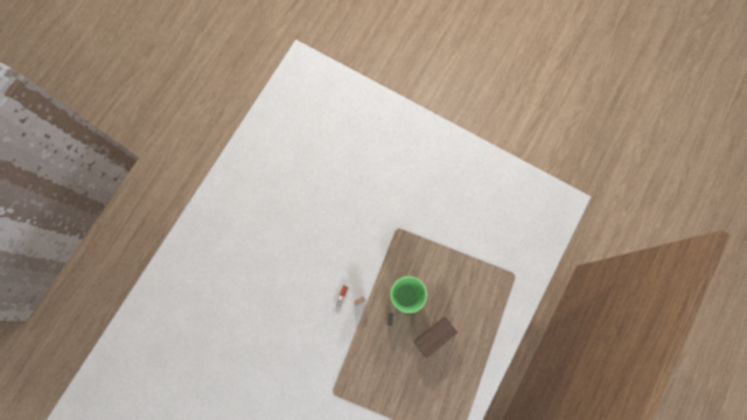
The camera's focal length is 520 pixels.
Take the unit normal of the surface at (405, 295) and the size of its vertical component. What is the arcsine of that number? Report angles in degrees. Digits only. 90
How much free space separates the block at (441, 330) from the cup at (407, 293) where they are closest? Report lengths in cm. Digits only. 5.2
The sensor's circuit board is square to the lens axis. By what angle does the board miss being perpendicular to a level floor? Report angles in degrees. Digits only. 78
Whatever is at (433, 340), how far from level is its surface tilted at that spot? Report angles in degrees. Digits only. 1
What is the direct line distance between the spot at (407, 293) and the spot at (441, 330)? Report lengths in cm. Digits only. 12.0
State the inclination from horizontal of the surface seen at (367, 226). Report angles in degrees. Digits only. 0
